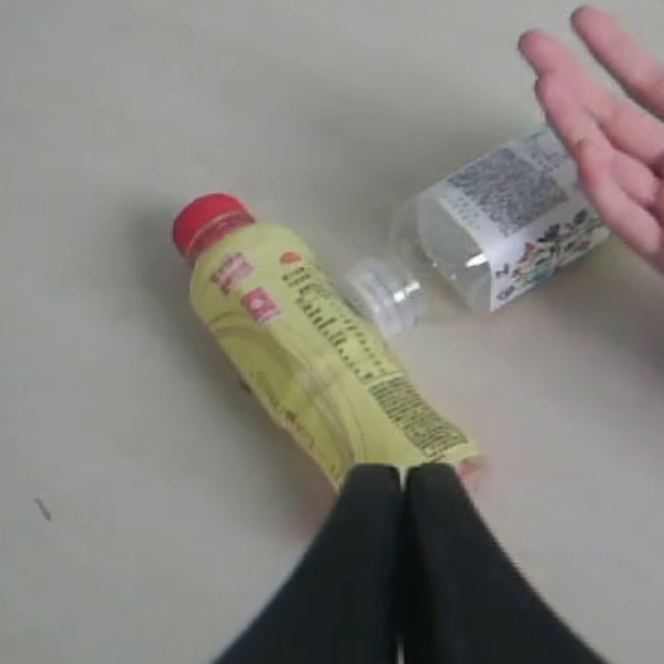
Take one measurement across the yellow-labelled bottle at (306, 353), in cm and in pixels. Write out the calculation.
Actual size ≈ 5.8 cm
Edge pixels: (256, 396), (355, 313)
Size in pixels = √((355 − 256)² + (396 − 313)²) = 129 px
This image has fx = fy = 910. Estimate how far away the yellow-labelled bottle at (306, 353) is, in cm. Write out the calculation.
Distance from the camera = focal length × actual size ÷ size in pixels = 910 × 5.8 ÷ 129 = 40.9 cm
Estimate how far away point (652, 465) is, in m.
0.43
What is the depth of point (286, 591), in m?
0.09
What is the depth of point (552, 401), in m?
0.45
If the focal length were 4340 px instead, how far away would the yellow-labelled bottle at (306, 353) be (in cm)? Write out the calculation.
Distance from the camera = focal length × actual size ÷ size in pixels = 4340 × 5.8 ÷ 129 = 195.1 cm
